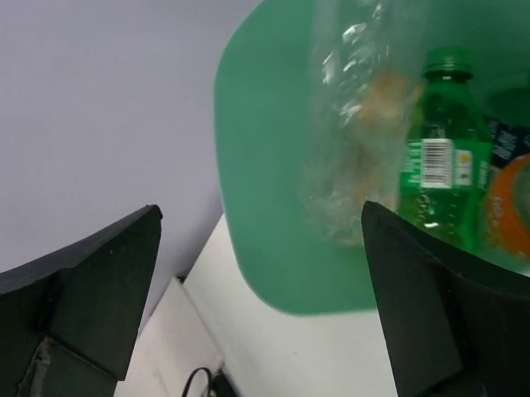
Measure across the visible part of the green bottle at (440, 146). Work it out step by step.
True size ≈ 5.3 cm
Endpoints: (408, 141), (489, 154)
Size in pixels = √((489 − 408)² + (154 − 141)²) = 82 px
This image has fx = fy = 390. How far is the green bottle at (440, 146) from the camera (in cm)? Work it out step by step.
Distance from the camera = focal length × true size ÷ size in pixels = 390 × 5.3 ÷ 82 = 25.2 cm
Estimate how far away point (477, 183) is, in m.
0.243
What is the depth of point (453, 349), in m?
0.075
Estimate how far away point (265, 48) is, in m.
0.290
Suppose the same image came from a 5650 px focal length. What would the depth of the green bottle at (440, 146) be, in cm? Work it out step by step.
Distance from the camera = focal length × true size ÷ size in pixels = 5650 × 5.3 ÷ 82 = 365.2 cm
